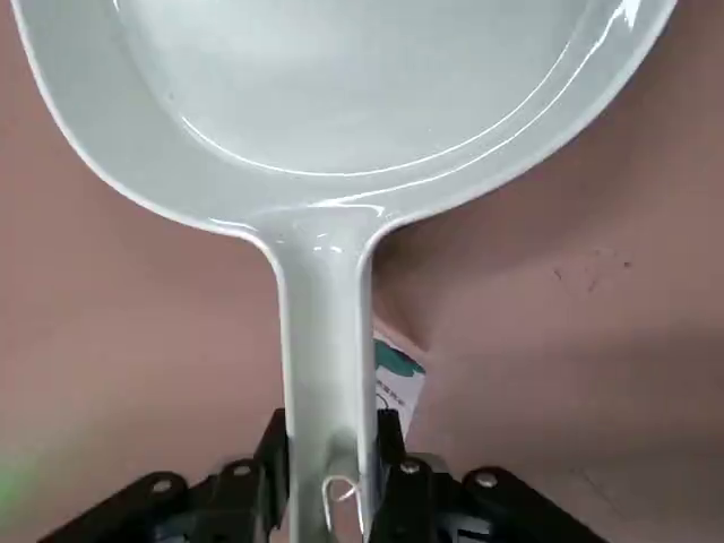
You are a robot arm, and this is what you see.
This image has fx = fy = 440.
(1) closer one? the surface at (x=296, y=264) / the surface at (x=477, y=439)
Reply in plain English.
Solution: the surface at (x=296, y=264)
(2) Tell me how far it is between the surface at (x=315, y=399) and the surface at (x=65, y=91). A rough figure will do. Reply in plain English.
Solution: Around 14 cm, point to point.
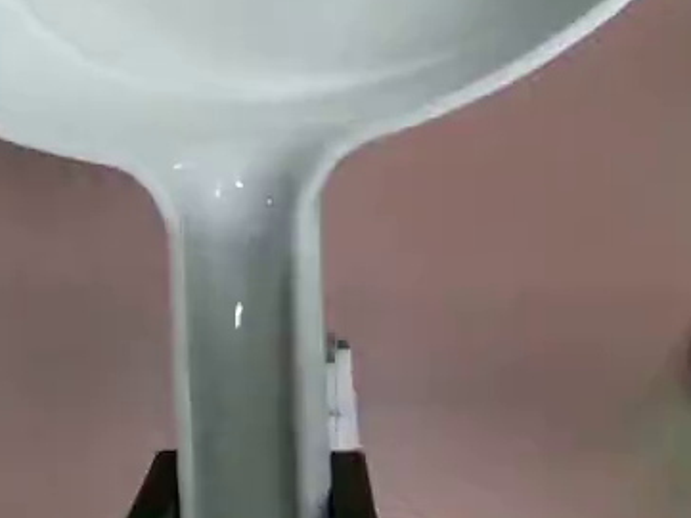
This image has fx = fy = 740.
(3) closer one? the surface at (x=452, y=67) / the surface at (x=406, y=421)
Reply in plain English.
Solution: the surface at (x=452, y=67)
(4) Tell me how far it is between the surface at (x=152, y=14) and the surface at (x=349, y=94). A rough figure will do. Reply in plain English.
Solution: Around 6 cm, point to point.
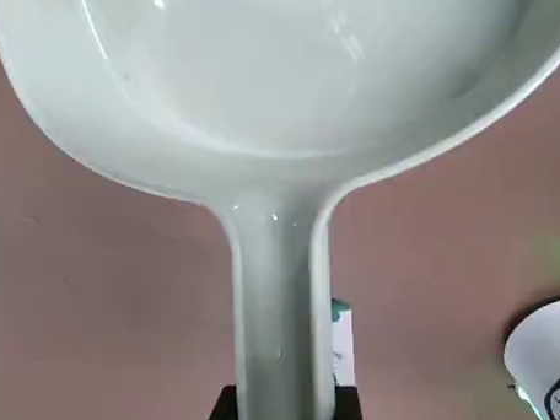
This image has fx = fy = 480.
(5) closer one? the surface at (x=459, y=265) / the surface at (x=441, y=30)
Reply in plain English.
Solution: the surface at (x=441, y=30)
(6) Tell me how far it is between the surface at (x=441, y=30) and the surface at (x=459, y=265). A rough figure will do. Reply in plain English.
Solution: Around 38 cm, point to point.
